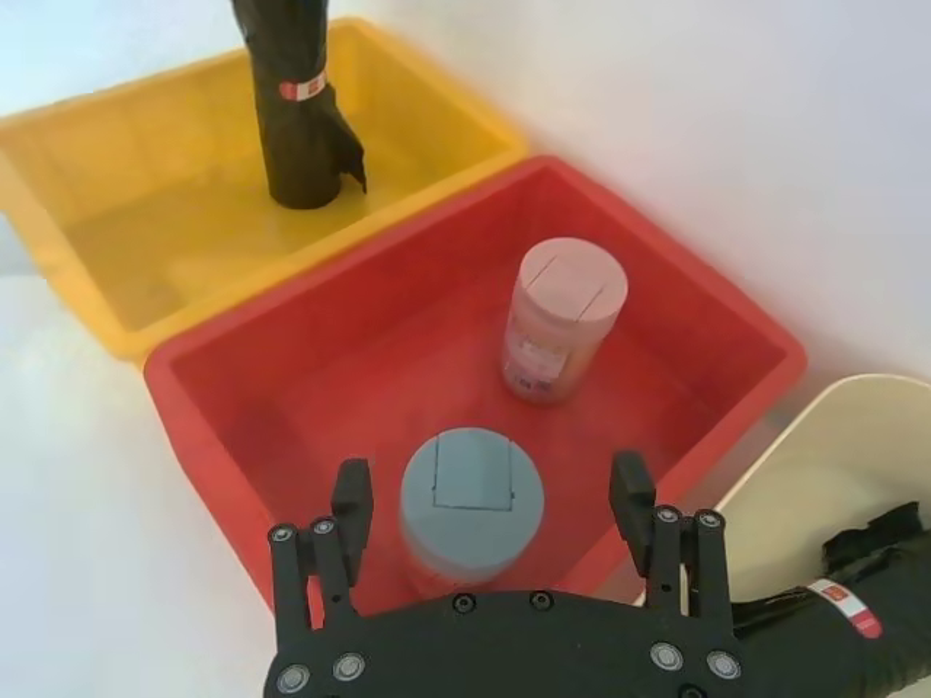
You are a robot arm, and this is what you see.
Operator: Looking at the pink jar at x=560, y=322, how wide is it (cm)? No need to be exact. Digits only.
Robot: 5
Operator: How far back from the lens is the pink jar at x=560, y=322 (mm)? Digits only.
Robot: 247
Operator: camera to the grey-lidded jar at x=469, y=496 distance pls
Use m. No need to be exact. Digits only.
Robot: 0.19
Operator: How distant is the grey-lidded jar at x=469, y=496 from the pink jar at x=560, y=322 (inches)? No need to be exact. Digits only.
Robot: 4
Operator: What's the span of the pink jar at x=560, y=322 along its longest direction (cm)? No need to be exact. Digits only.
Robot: 9
